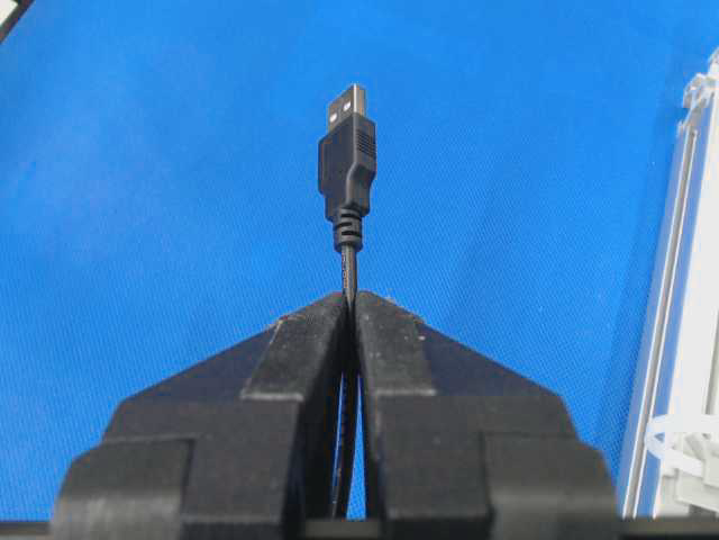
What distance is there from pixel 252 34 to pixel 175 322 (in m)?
0.137

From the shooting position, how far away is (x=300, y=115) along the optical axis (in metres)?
0.291

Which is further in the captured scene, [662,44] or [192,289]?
[662,44]

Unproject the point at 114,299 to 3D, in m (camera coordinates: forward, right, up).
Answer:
(0.251, -0.083, -0.007)

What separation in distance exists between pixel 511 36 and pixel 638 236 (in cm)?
10.6

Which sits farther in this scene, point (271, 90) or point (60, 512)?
point (271, 90)

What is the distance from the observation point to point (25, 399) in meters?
0.234

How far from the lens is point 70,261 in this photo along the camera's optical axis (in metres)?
0.257

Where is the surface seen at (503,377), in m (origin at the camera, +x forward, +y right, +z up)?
(0.103, 0.021, -0.014)

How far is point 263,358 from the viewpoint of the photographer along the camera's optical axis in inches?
4.41

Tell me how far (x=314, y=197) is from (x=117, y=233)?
0.237 ft

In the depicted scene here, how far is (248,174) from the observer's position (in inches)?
10.89

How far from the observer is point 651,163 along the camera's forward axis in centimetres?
28.9

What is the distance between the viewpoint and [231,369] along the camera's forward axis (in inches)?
4.23

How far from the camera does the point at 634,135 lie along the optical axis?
29.4 cm

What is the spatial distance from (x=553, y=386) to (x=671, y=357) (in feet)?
0.125

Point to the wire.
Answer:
[349,271]

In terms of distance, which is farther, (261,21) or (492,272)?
(261,21)
